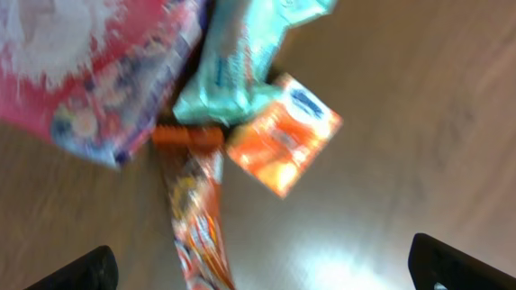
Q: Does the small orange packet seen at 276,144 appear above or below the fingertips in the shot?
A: above
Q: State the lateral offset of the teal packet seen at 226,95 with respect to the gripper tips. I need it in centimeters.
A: 1.8 left
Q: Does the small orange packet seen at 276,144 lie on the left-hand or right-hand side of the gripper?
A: right
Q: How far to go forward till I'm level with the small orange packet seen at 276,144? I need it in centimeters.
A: 11.7
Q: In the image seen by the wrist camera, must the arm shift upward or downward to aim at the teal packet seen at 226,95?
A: up
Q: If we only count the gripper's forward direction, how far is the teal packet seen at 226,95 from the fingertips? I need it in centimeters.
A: 11.1
